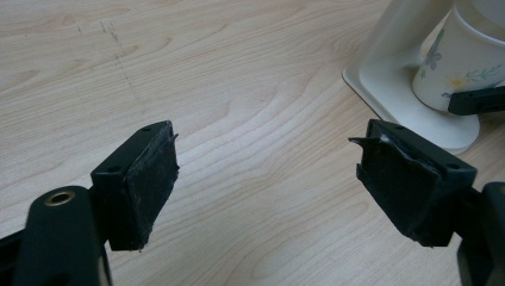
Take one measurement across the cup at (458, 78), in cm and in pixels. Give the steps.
Actual span ≈ 7.4 cm
Edges: (441, 110), (483, 34)
Apparent span = √((483 − 441)² + (110 − 34)²) = 87 px
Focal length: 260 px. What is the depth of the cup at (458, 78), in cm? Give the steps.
Distance = focal length × actual span ÷ apparent span = 260 × 7.4 ÷ 87 = 22.1 cm
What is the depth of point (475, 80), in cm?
21.0
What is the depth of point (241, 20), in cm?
29.3
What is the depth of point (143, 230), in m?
0.077
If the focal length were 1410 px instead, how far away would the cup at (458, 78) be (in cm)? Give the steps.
Distance = focal length × actual span ÷ apparent span = 1410 × 7.4 ÷ 87 = 119.9 cm
